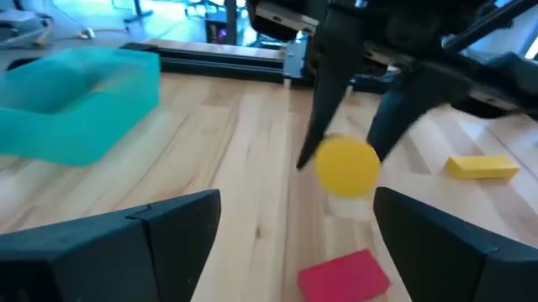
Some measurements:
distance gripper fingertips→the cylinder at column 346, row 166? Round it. Close to 4 centimetres.
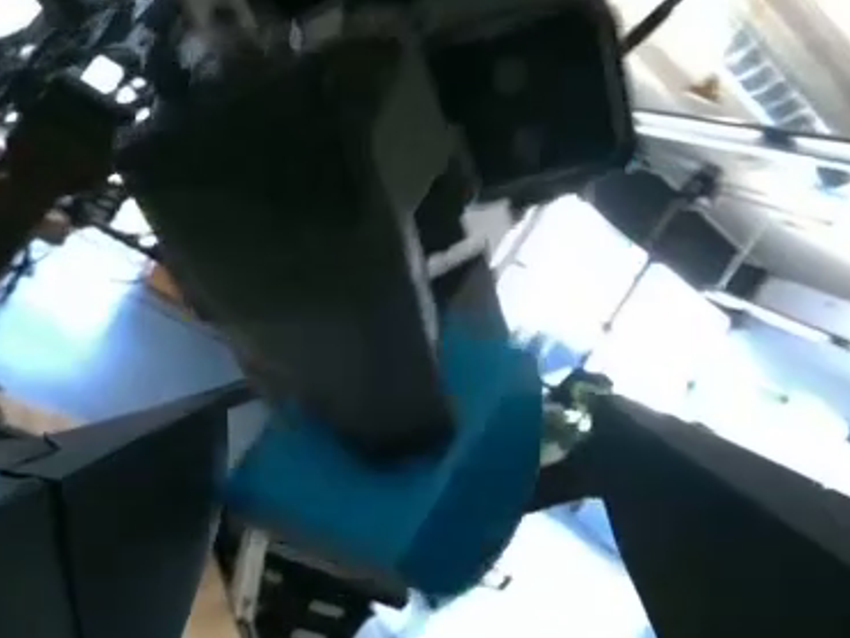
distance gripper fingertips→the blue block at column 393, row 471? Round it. Close to 1 centimetre.
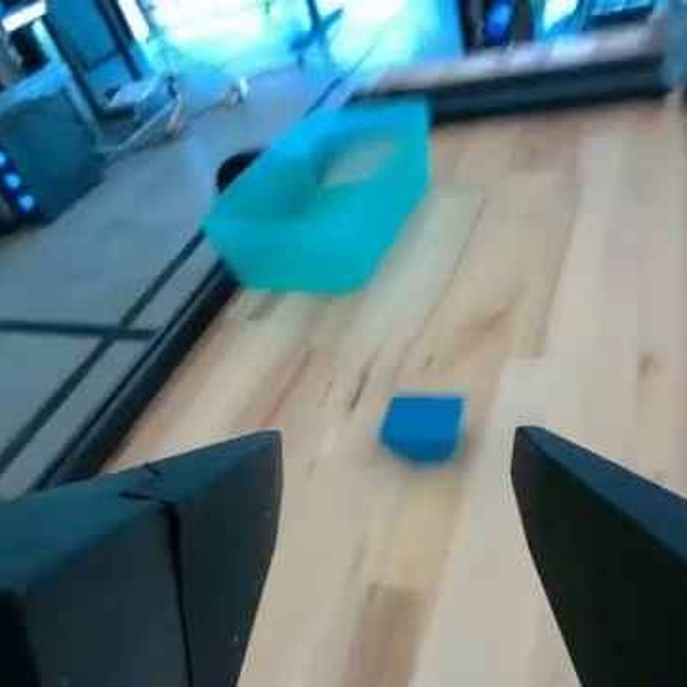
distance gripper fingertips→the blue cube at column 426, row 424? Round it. Close to 20 centimetres.
